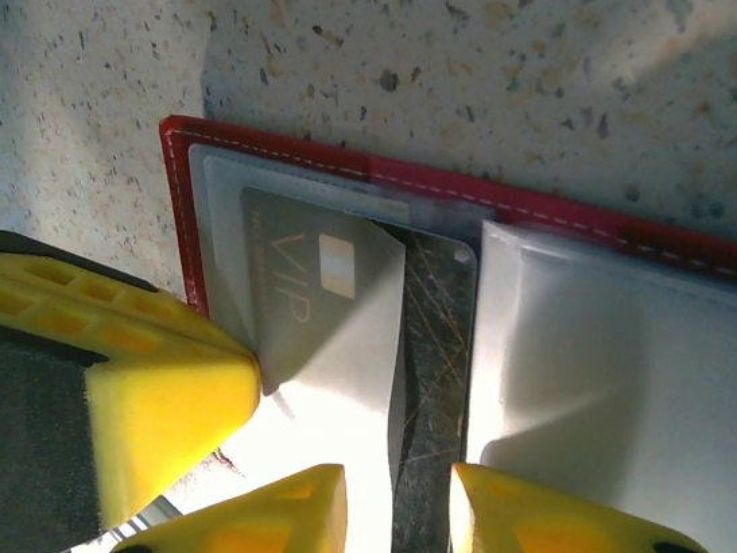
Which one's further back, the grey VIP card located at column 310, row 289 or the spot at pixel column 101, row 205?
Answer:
the spot at pixel column 101, row 205
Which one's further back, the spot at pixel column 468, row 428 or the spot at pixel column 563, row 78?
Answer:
the spot at pixel column 468, row 428
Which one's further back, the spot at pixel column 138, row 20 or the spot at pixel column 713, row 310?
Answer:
the spot at pixel column 138, row 20
